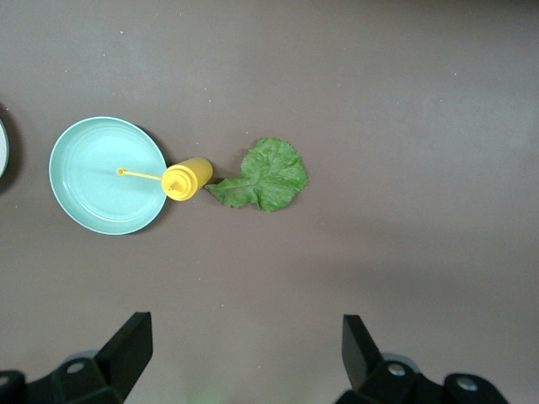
measured fingertip distance to the green lettuce leaf (centimeters): 40.1
